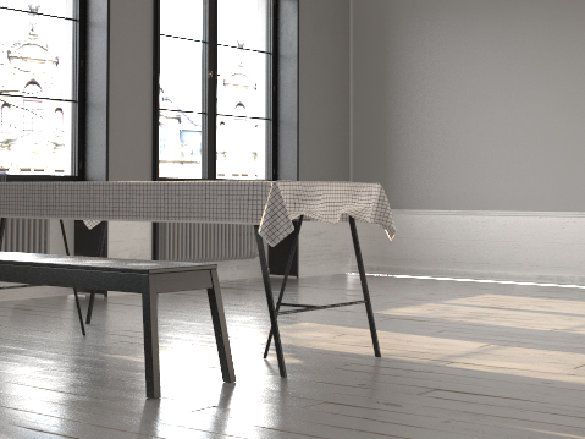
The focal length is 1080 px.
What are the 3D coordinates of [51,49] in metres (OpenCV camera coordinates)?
(-10.64, -7.49, 47.01)

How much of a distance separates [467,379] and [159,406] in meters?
1.30

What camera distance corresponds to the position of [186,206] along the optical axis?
4594 millimetres

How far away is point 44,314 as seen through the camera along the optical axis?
6.49m

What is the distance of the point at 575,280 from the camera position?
29.3 ft

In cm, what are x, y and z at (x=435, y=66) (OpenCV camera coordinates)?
(128, -137, 967)

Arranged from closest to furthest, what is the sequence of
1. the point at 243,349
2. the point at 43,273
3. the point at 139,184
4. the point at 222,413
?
the point at 222,413
the point at 43,273
the point at 139,184
the point at 243,349

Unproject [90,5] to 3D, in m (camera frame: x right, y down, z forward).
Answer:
(-1.46, -1.55, 7.69)

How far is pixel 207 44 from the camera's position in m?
8.84

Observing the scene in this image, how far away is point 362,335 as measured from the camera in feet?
18.6

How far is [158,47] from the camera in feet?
26.3

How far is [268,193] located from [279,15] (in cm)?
549

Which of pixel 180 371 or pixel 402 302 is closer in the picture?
pixel 180 371

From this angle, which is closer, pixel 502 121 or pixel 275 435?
pixel 275 435

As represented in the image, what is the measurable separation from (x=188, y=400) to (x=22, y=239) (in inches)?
150

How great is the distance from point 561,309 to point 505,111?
270cm

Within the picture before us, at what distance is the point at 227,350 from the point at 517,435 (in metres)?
1.28

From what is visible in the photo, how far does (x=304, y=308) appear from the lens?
15.0 feet

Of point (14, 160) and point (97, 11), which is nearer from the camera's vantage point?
point (97, 11)

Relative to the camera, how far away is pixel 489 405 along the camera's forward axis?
12.6 ft

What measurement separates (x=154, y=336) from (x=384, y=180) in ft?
20.6

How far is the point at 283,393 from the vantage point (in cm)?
403

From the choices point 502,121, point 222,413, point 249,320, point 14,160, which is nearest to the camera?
point 222,413
